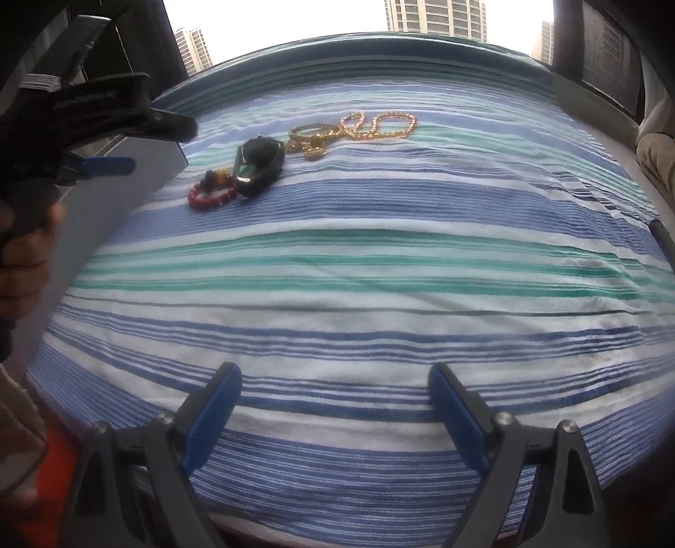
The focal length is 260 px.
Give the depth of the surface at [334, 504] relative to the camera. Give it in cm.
8.6 centimeters
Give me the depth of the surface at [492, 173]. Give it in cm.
19.8 centimeters
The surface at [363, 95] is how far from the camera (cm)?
38.1 centimeters
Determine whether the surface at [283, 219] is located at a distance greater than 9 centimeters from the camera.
yes
